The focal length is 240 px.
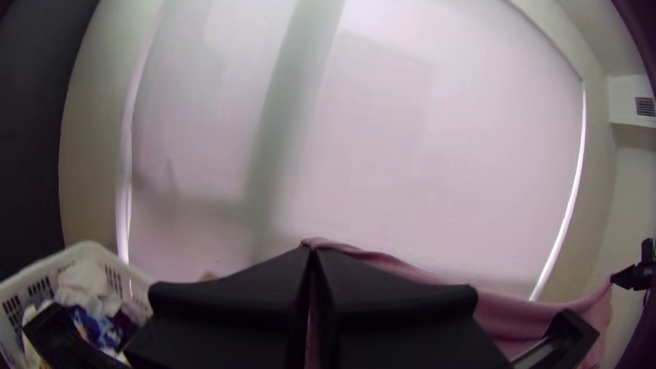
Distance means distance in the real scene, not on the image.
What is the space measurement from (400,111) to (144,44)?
871 mm

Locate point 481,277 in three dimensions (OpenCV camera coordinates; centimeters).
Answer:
(63.8, 33.0, 67.1)

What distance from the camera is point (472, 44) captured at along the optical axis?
0.524 m

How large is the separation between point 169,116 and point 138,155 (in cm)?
18.1

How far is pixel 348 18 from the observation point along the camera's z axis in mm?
539

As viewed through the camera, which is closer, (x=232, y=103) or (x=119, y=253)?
(x=232, y=103)

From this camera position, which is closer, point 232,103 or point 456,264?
point 232,103

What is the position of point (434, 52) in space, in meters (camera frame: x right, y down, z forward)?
(0.365, -0.405, 0.546)

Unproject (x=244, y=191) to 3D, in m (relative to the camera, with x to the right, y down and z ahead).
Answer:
(-0.188, 0.007, 0.644)

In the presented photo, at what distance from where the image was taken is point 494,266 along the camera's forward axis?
2.173 ft

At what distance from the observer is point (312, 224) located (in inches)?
25.98

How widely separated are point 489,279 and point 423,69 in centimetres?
79.3

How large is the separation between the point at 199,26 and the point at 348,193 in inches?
27.24

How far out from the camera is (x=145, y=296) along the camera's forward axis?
0.486 metres

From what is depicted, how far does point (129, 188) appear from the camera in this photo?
651 mm

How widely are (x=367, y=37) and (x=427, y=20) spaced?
0.735ft

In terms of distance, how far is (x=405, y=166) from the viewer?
61.9cm

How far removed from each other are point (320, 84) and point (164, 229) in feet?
2.188

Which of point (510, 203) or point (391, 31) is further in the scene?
point (510, 203)

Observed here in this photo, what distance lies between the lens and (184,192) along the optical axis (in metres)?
0.645

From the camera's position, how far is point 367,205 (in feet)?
2.111
